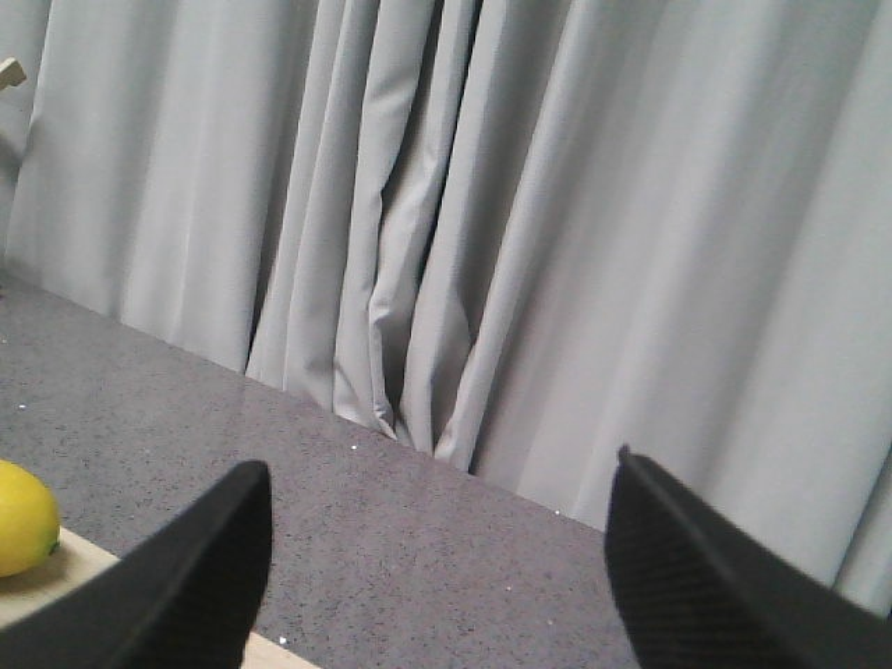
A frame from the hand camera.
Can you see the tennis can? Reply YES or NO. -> NO
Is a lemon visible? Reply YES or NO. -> YES
